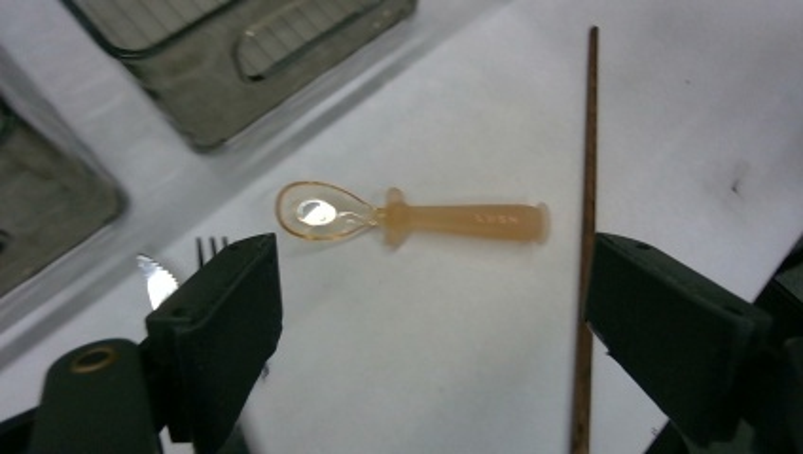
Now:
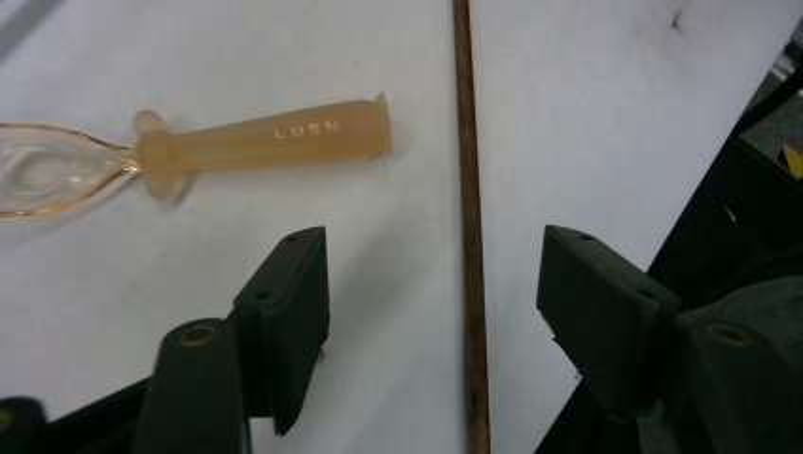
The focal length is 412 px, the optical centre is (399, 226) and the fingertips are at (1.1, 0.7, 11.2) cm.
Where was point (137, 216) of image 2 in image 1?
[368, 253]
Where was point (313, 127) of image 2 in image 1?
[502, 218]
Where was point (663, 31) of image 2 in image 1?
[726, 192]
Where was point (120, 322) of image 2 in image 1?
[345, 322]
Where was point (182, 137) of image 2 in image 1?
[414, 208]
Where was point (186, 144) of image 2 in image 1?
[414, 213]
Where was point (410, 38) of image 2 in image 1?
[555, 169]
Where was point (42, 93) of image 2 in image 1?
[328, 164]
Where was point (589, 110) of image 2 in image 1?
[671, 237]
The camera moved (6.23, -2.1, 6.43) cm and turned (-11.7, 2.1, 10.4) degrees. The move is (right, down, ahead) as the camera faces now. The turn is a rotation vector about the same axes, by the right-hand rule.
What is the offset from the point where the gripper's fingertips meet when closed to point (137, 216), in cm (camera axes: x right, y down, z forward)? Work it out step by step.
In image 1: (368, 253)
Lens distortion: small
Without the rotation = (368, 253) rotated by (11.7, -2.1, -10.4) degrees = (350, 175)
Disparity in x = 350 - 137 = 213 px
Pixels from centre = 350 - 399 = -49 px
Depth = (focal length * move right - pixels from centre * move ahead) / disparity = (412 * 6.23 - (-49) * 6.43) / 213 = (2566.76 - (-315.07)) / 213 = 2881.83 / 213 = 13.5 cm
Right of the camera = (x - centre x) * depth / focal length = (137 - 399) * 13.5 / 412 = -8.6 cm
Down from the camera = (y - centre y) * depth / focal length = (216 - 226) * 13.5 / 412 = -0.3 cm
From the fingertips = (right, down, depth) - fingertips = (-8.6, -0.3, 13.5) - (1.1, 0.7, 11.2) = (-9.7, -1.0, 2.3) cm
Would the fingertips close on that exact spot? no
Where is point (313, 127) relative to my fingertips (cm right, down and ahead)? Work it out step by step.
In image 1: (502, 218)
Lens distortion: small
Without the rotation = (502, 218) rotated by (11.7, -2.1, -10.4) degrees = (478, 115)
Disparity in x = 478 - 313 = 165 px
Pixels from centre = 478 - 399 = 79 px
Depth = (focal length * move right - pixels from centre * move ahead) / disparity = (412 * 6.23 - 79 * 6.43) / 165 = (2566.76 - 507.97) / 165 = 2058.79 / 165 = 12.5 cm
Right of the camera = (x - centre x) * depth / focal length = (313 - 399) * 12.5 / 412 = -2.6 cm
Down from the camera = (y - centre y) * depth / focal length = (127 - 226) * 12.5 / 412 = -3.0 cm
From the fingertips = (right, down, depth) - fingertips = (-2.6, -3.0, 12.5) - (1.1, 0.7, 11.2) = (-3.7, -3.7, 1.3) cm
Would the fingertips close on that exact spot? no
